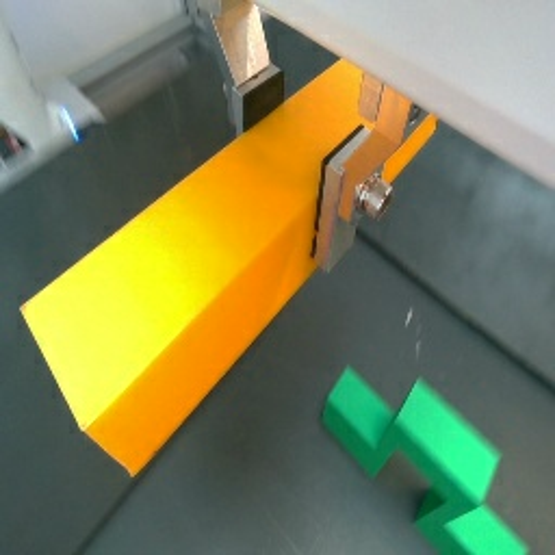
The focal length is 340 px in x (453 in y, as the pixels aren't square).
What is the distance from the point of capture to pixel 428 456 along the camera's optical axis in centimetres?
22.7

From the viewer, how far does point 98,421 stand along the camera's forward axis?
0.298ft

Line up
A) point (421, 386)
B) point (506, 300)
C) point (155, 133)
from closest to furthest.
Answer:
1. point (421, 386)
2. point (155, 133)
3. point (506, 300)

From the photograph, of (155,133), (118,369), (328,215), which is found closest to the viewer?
(118,369)

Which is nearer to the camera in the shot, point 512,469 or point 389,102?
point 389,102

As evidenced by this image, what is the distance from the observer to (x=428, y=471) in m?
0.237

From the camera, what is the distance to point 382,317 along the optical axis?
390 mm

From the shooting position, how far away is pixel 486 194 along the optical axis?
37.1 centimetres

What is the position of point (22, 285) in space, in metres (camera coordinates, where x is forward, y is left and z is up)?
(0.253, 0.187, -0.003)

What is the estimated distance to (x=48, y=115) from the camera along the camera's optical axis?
1.237 ft

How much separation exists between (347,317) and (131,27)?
1.973 ft

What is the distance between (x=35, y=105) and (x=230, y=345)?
359 millimetres

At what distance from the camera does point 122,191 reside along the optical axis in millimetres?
291

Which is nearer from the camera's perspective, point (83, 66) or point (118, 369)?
point (118, 369)

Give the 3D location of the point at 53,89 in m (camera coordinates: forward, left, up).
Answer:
(0.553, 0.358, 0.235)

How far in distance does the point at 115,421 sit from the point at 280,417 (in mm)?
257

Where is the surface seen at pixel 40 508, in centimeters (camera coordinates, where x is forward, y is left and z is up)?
(26.2, 18.0, -13.3)

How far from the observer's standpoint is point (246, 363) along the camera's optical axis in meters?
0.363

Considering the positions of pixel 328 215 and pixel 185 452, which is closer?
pixel 328 215

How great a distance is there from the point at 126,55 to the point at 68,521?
0.605 meters

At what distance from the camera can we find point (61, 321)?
0.103 metres

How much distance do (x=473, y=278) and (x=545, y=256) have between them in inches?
2.62

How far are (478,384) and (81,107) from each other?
24.21 inches
